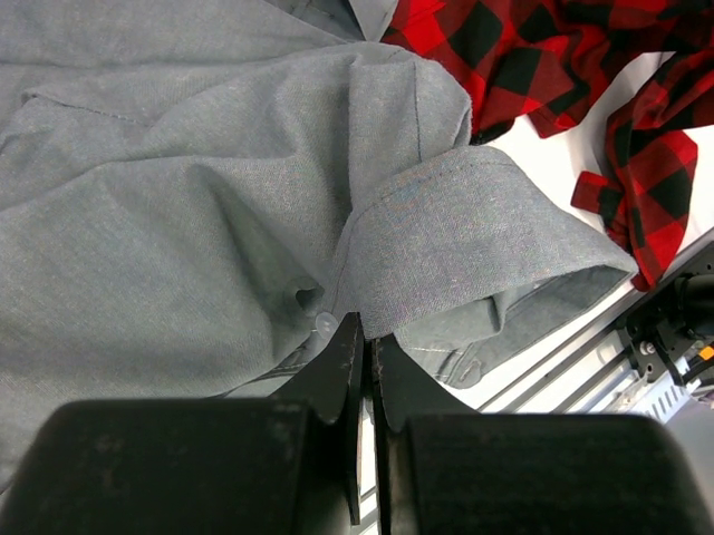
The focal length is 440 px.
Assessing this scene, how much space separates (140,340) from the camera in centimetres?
20.9

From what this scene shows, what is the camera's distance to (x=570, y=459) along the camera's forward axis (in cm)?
3.2

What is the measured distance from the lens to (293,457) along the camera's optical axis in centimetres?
3.5

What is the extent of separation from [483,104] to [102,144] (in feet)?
0.90

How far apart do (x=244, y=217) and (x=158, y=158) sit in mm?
50

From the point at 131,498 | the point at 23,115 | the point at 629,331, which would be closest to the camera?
the point at 131,498

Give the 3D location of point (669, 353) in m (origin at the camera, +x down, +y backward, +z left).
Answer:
(0.082, -0.412, -0.294)

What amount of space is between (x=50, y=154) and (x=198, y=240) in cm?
8.3

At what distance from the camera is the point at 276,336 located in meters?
0.24

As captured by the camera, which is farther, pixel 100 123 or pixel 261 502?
pixel 100 123

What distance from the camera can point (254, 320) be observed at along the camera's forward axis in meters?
0.23

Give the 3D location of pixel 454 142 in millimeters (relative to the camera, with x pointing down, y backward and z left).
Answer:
(-45, -154, -33)

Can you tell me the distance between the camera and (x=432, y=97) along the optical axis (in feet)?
0.51

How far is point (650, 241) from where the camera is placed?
15.54 inches

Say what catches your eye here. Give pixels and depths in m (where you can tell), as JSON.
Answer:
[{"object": "button", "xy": [326, 323]}, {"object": "grey shirt", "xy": [169, 223], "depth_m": 0.212}]

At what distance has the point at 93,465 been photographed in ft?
0.10

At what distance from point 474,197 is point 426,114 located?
0.148 feet

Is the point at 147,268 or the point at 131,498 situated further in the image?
the point at 147,268
